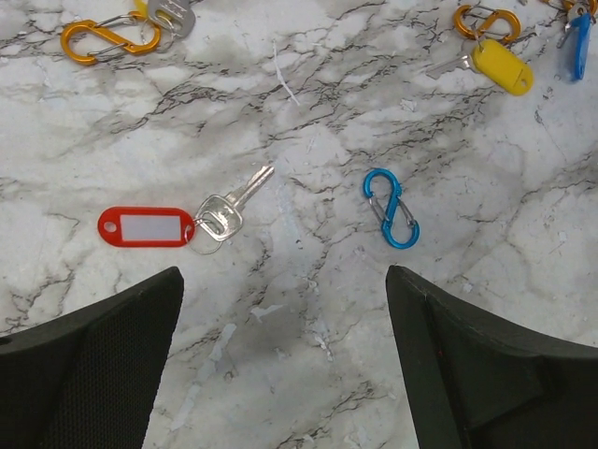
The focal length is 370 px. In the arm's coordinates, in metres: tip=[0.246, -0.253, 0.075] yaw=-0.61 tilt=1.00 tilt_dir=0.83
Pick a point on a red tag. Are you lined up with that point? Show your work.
Red tag: at (125, 226)
Going straight down, the gripper lands at: (268, 274)
Gap right in the image ≈ -0.075 m
Gap up in the image ≈ 0.026 m
Image right, in the arm's axes = (cos(yaw), sin(yaw)) = (cos(-0.61), sin(-0.61)) = (0.820, -0.573)
Image up, in the arm's axes = (-sin(yaw), cos(yaw)) = (0.573, 0.820)
Move = gap right × image right + gap up × image up = -0.075 × (0.820, -0.573) + 0.026 × (0.573, 0.820) = (-0.047, 0.064) m
Target = tip + move = (0.246, -0.253) + (-0.047, 0.064) = (0.199, -0.189) m
Distance to move = √((-0.047)² + 0.064²) = 0.079 m
Lined up (within 0.02 m)? 0.079 ≥ 0.02, so no
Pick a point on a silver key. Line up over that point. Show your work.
Silver key: at (219, 217)
Going straight down, the gripper lands at: (268, 274)
Gap right in the image ≈ -0.027 m
Gap up in the image ≈ 0.032 m
Image right, in the arm's axes = (cos(yaw), sin(yaw)) = (cos(-0.61), sin(-0.61)) = (0.820, -0.573)
Image up, in the arm's axes = (-sin(yaw), cos(yaw)) = (0.573, 0.820)
Move = gap right × image right + gap up × image up = -0.027 × (0.820, -0.573) + 0.032 × (0.573, 0.820) = (-0.004, 0.042) m
Target = tip + move = (0.246, -0.253) + (-0.004, 0.042) = (0.242, -0.211) m
Distance to move = √((-0.004)² + 0.042²) = 0.042 m
Lined up to begin with (within 0.02 m)? 0.042 ≥ 0.02, so no
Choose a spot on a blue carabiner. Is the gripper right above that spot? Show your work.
Blue carabiner: at (385, 215)
Going straight down, the gripper lands at: (268, 274)
Gap right in the image ≈ 0.071 m
Gap up in the image ≈ 0.034 m
Image right, in the arm's axes = (cos(yaw), sin(yaw)) = (cos(-0.61), sin(-0.61)) = (0.820, -0.573)
Image up, in the arm's axes = (-sin(yaw), cos(yaw)) = (0.573, 0.820)
Move = gap right × image right + gap up × image up = 0.071 × (0.820, -0.573) + 0.034 × (0.573, 0.820) = (0.078, -0.013) m
Target = tip + move = (0.246, -0.253) + (0.078, -0.013) = (0.324, -0.266) m
Distance to move = √(0.078² + (-0.013)²) = 0.079 m
Lined up (within 0.02 m)? 0.079 ≥ 0.02, so no
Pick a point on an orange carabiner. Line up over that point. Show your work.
Orange carabiner: at (134, 18)
Going straight down, the gripper lands at: (268, 274)
Gap right in the image ≈ -0.077 m
Gap up in the image ≈ 0.143 m
Image right, in the arm's axes = (cos(yaw), sin(yaw)) = (cos(-0.61), sin(-0.61)) = (0.820, -0.573)
Image up, in the arm's axes = (-sin(yaw), cos(yaw)) = (0.573, 0.820)
Move = gap right × image right + gap up × image up = -0.077 × (0.820, -0.573) + 0.143 × (0.573, 0.820) = (0.019, 0.161) m
Target = tip + move = (0.246, -0.253) + (0.019, 0.161) = (0.265, -0.092) m
Distance to move = √(0.019² + 0.161²) = 0.162 m
Lined up to begin with (within 0.02 m)? 0.162 ≥ 0.02, so no
